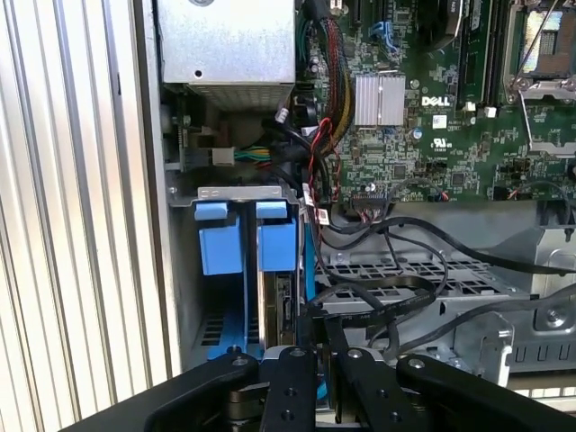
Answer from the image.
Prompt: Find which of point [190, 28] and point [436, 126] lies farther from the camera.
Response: point [436, 126]

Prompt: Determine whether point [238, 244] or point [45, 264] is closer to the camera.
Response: point [238, 244]

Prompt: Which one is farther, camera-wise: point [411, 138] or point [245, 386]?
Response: point [411, 138]

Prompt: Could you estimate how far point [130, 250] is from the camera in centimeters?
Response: 33.7

